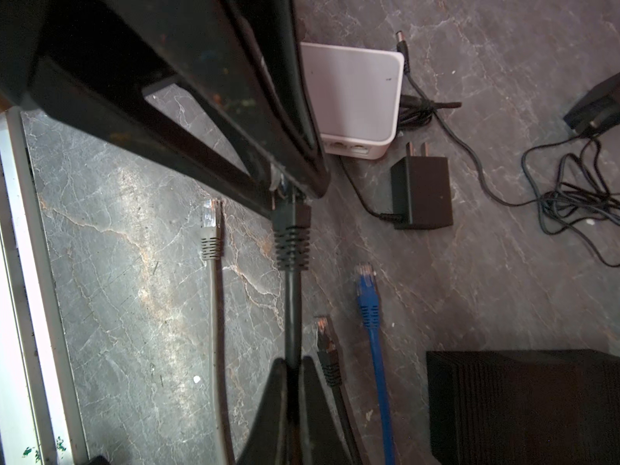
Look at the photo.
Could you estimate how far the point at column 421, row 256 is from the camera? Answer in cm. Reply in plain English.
22 cm, roughly.

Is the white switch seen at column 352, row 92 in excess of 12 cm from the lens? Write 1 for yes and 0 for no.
1

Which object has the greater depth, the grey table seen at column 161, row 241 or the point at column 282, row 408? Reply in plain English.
That would be the grey table seen at column 161, row 241.

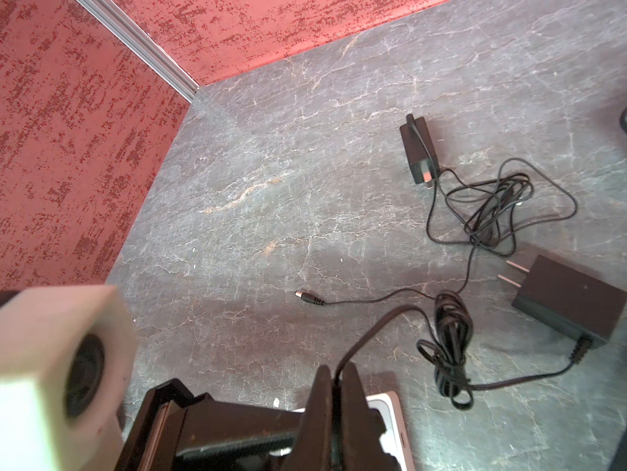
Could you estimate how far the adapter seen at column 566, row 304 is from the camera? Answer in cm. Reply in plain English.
16 cm, roughly.

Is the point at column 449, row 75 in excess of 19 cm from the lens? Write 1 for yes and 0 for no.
1

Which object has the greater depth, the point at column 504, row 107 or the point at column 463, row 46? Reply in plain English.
That would be the point at column 463, row 46.

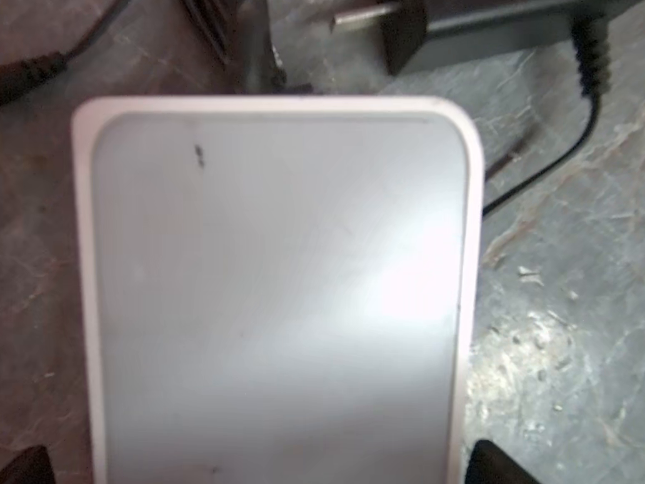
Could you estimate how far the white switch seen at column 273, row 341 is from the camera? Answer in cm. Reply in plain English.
8 cm, roughly.

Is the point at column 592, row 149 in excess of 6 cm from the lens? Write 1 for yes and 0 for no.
1

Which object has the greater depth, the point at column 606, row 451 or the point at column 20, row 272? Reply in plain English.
That would be the point at column 606, row 451.

